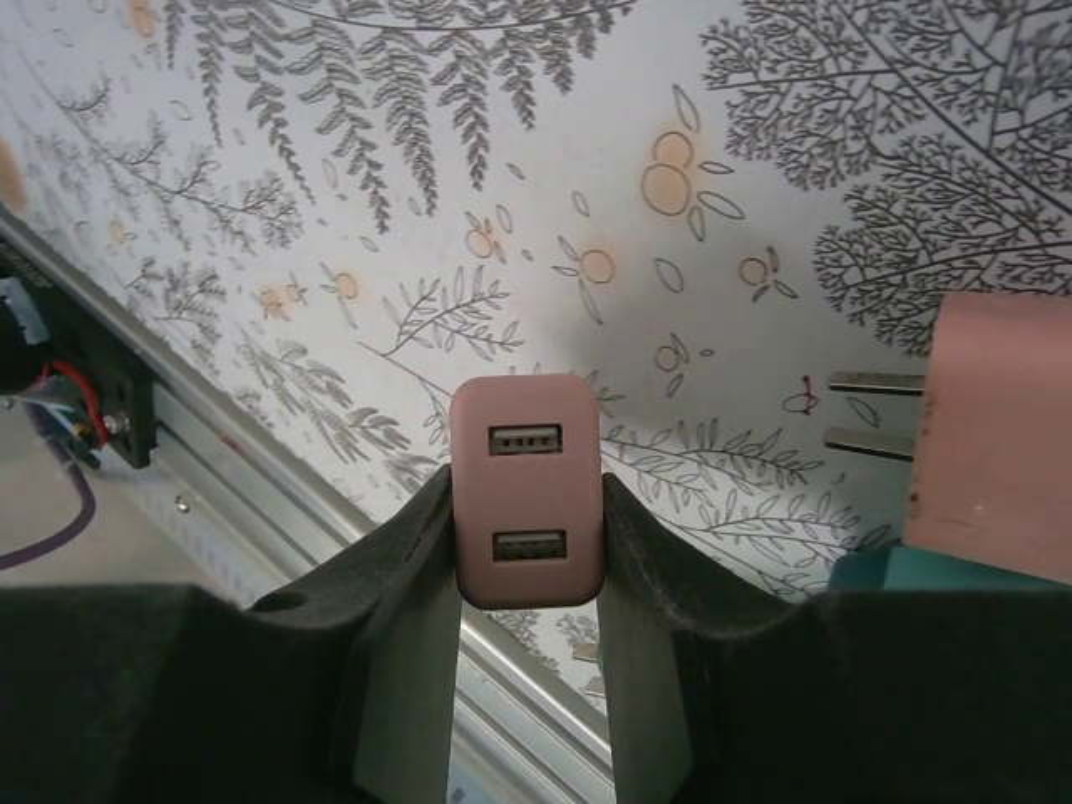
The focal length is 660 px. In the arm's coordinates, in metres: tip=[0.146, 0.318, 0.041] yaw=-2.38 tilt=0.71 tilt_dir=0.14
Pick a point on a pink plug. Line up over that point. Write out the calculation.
Pink plug: pixel (530, 489)
Spot straight below the gripper: (599, 429)
Offset right in the picture ~ 0.014 m (as if seen from straight overhead; perspective puts the point's pixel left of the landing spot)
Offset up in the picture ~ 0.017 m (as if seen from straight overhead; perspective puts the point's pixel below the landing spot)
Picture right, in the arm's axes = (cos(yaw), sin(yaw)) = (cos(-2.38), sin(-2.38)) = (-0.724, -0.690)
Picture up, in the arm's axes = (-sin(yaw), cos(yaw)) = (0.690, -0.724)
Move = offset right * picture right + offset up * picture up = 0.014 * (-0.724, -0.690) + 0.017 * (0.690, -0.724) = (0.002, -0.022) m
Target = tip + move = (0.146, 0.318) + (0.002, -0.022) = (0.148, 0.296) m
Distance to move = sqrt(0.002**2 + (-0.022)**2) = 0.022 m
Lined up to begin with (within 0.02 m)? 0.022 >= 0.02, so no
